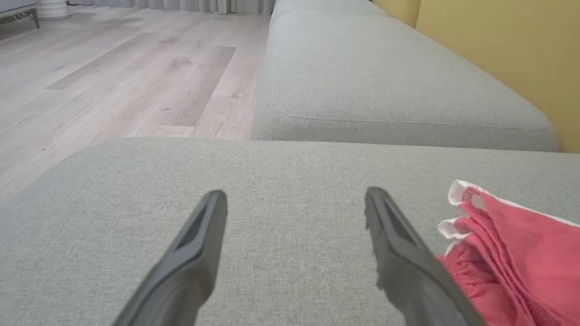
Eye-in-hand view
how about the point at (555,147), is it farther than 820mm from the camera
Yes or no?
no
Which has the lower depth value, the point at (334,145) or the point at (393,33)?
the point at (334,145)
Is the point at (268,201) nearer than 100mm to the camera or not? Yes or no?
no
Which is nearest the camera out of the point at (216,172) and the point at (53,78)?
the point at (216,172)
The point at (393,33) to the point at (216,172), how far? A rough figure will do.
934mm
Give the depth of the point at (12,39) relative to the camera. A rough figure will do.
2213mm
